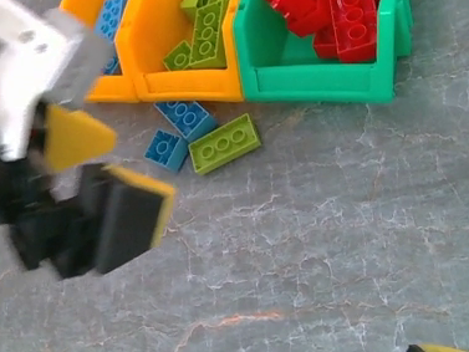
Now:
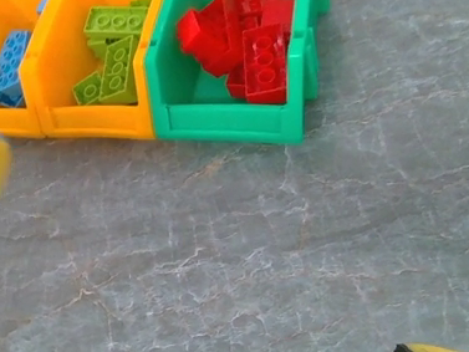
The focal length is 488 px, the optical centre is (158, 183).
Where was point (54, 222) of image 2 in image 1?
[145, 165]
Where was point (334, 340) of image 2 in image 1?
[396, 287]
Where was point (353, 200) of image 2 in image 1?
[432, 155]
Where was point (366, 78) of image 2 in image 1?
[460, 30]
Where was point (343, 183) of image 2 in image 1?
[423, 137]
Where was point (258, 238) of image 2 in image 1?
[331, 188]
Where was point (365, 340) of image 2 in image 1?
[427, 289]
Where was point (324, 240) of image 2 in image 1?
[396, 193]
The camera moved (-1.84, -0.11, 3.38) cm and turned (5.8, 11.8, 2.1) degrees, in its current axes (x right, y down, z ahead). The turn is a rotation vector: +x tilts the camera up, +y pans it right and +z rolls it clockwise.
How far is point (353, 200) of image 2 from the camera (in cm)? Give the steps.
Match in image 1: (432, 155)
Lens distortion: small
With the camera's turn undone = (432, 155) rotated by (-5.8, -11.8, -2.1) degrees = (311, 197)
Disparity in x = 311 - 353 = -42 px
Pixels from centre = 311 - 158 = 153 px
Depth = (focal length * move right - pixels from centre * move ahead) / disparity = (488 * (-1.84) - 153 * 3.38) / (-42) = (-897.92 - 517.14) / (-42) = -1415.06 / (-42) = 33.7 cm
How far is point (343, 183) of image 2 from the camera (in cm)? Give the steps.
Match in image 1: (423, 137)
Lens distortion: small
With the camera's turn undone = (423, 137) rotated by (-5.8, -11.8, -2.1) degrees = (303, 181)
Disparity in x = 303 - 343 = -40 px
Pixels from centre = 303 - 158 = 145 px
Depth = (focal length * move right - pixels from centre * move ahead) / disparity = (488 * (-1.84) - 145 * 3.38) / (-40) = (-897.92 - 490.1) / (-40) = -1388.02 / (-40) = 34.7 cm
